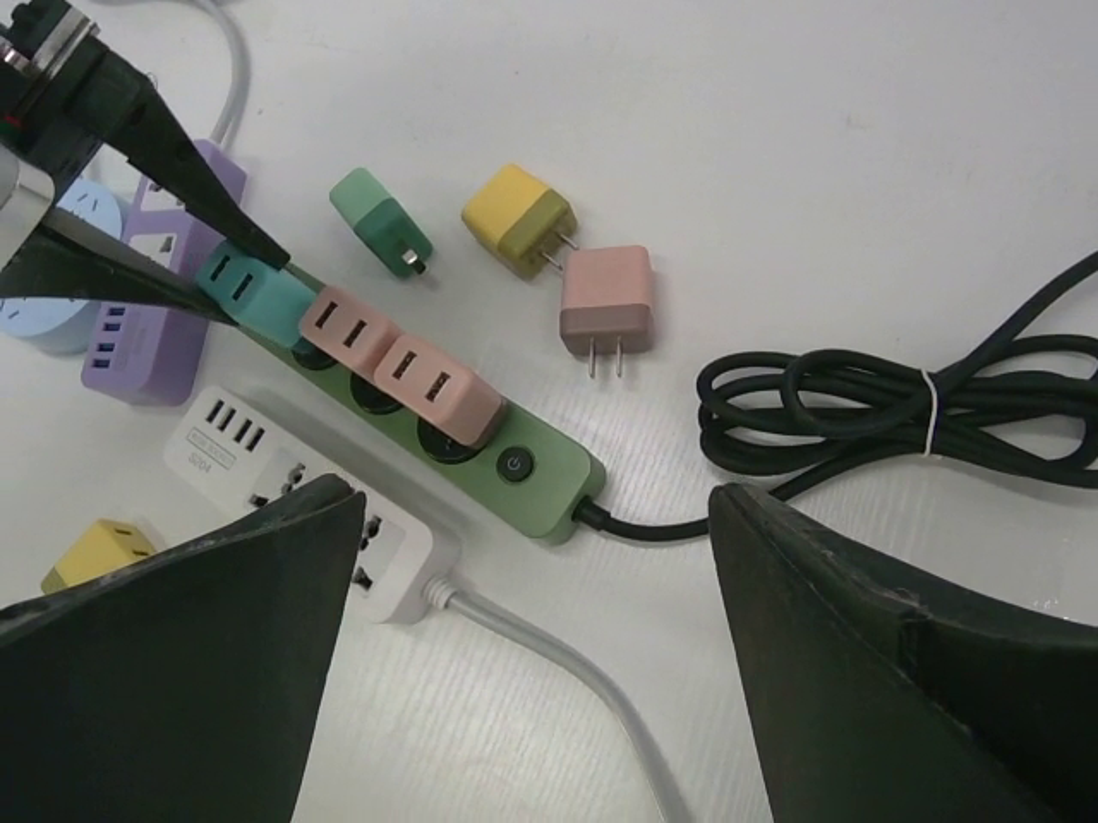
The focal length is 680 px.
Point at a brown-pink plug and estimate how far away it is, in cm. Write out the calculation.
Pixel: (608, 282)
Endpoints: (561, 312), (652, 312)
Size in the image = 652 - 561 = 91 px
Physical size: about 4.1 cm
Distance from the camera = focal length * physical size / size in the image = 680 * 4.1 / 91 = 30.6 cm
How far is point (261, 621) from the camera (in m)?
0.099
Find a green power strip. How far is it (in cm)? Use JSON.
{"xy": [532, 475], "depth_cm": 28.8}
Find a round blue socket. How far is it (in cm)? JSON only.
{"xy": [55, 324], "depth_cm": 38.9}
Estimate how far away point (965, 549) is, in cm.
26.4
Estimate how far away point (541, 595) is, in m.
0.302
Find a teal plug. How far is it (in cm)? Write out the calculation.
Pixel: (361, 198)
Endpoints: (344, 180), (424, 272)
Size in the image = sqrt((424 - 344)^2 + (272 - 180)^2) = 122 px
Physical size: about 6.2 cm
Distance from the camera = focal length * physical size / size in the image = 680 * 6.2 / 122 = 34.6 cm
